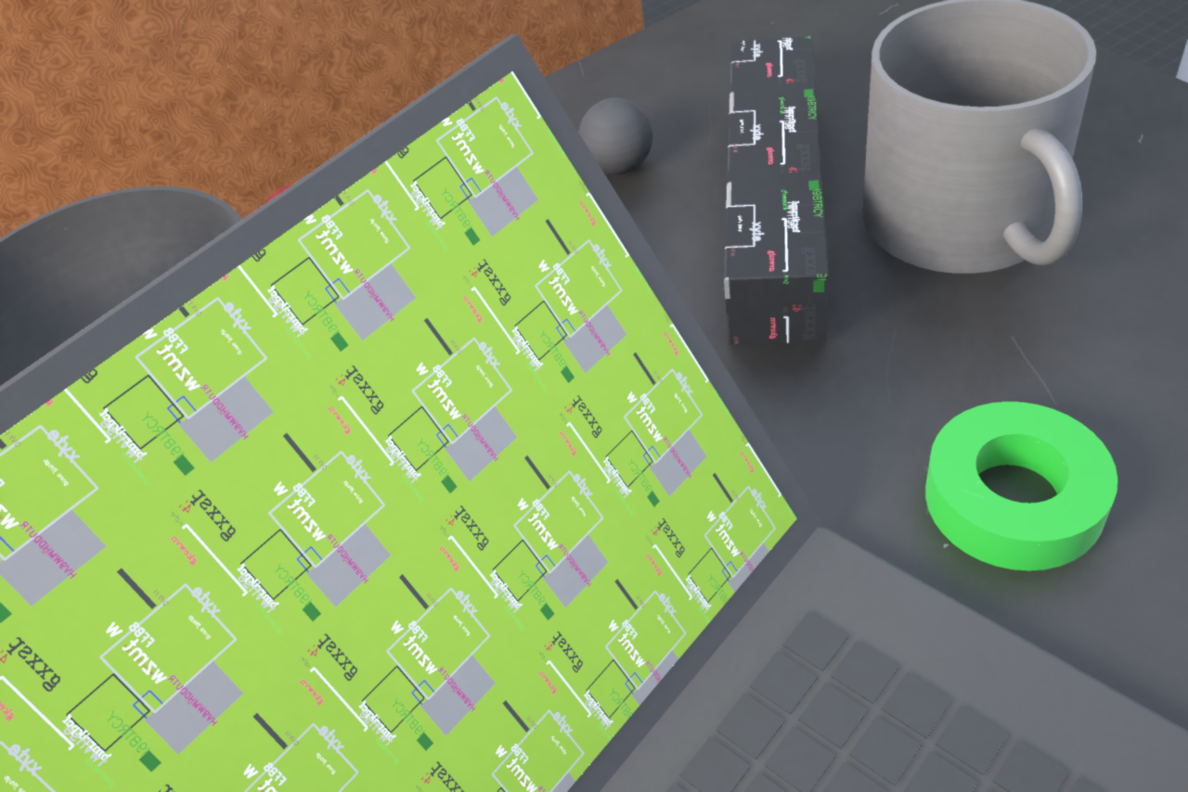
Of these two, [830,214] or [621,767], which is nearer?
[621,767]

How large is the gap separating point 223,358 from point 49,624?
2.99 inches

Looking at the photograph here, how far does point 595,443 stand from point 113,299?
1.070 feet

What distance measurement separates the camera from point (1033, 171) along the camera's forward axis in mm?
437

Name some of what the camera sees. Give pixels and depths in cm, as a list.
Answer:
- mug [976,158]: 43.0 cm

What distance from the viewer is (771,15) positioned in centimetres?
65.3

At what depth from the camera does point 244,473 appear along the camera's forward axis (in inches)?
10.73

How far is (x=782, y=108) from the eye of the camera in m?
0.514

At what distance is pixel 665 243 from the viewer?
1.711 ft

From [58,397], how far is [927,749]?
26.9 centimetres

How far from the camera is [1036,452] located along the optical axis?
393 millimetres

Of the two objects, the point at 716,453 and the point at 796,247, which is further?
the point at 796,247

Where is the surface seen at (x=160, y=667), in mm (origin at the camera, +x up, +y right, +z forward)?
(-68, -109, 260)

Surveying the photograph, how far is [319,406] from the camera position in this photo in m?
0.284

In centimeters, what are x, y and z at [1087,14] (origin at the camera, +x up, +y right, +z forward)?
(73.9, 95.5, 200.6)

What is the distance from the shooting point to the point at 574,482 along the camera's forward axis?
1.073 ft

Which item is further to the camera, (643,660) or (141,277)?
(141,277)

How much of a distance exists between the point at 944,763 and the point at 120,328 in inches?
10.55
